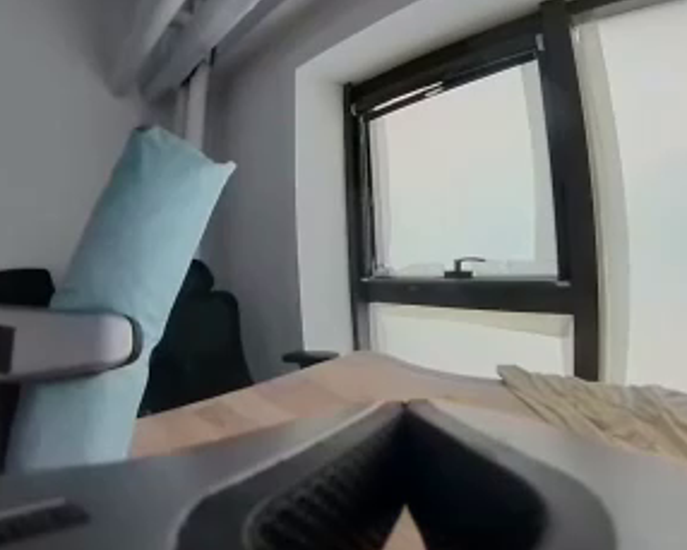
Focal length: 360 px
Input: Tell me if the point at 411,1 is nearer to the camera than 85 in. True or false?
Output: True
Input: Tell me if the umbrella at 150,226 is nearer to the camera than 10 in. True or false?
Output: True
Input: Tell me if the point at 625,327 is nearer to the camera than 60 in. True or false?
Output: True
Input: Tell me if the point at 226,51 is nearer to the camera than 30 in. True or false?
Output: False
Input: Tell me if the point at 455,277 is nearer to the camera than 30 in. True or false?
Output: False
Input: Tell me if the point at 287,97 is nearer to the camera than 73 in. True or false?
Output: True
